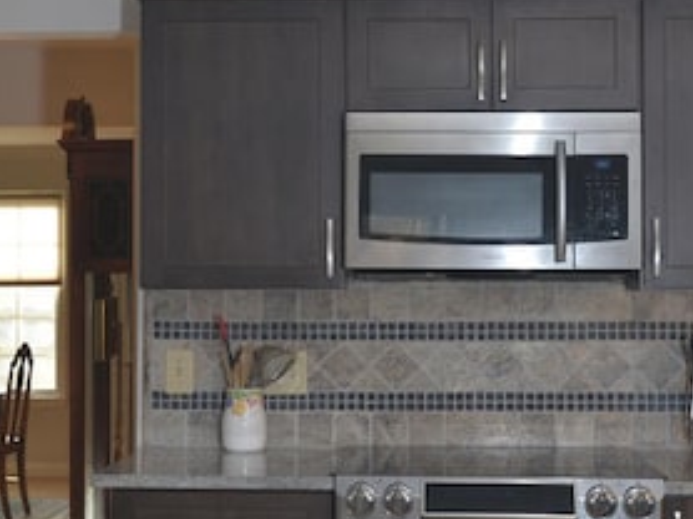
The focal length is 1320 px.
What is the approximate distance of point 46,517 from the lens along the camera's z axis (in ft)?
25.4

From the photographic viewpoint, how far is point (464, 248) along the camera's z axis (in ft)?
11.1

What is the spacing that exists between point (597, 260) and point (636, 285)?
15 centimetres

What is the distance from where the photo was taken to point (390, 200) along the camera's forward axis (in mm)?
3425

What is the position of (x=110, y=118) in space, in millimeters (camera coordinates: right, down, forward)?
(-1047, -628, 5950)

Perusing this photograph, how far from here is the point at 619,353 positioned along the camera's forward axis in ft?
12.0

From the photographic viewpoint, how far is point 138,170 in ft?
11.6

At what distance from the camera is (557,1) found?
344 centimetres

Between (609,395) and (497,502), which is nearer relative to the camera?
(497,502)

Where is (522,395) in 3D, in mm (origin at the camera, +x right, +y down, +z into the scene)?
(495, 382, 3680)

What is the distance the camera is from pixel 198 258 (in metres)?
3.50

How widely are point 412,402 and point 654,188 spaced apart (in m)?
0.91

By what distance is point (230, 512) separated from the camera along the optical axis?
3.20 meters

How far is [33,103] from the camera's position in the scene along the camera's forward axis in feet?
18.7

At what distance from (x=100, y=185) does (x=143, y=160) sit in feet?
5.92

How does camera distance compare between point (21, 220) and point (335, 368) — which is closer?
point (335, 368)

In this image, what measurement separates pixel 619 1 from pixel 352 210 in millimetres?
892

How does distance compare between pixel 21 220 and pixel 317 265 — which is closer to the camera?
pixel 317 265

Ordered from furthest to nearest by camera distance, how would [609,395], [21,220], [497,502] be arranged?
[21,220] → [609,395] → [497,502]

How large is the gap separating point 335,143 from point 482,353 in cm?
74

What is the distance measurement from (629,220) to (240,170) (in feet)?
3.37

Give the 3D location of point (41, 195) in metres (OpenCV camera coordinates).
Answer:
(-2.13, -0.45, 9.38)

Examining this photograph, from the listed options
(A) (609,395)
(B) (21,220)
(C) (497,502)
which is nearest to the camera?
(C) (497,502)
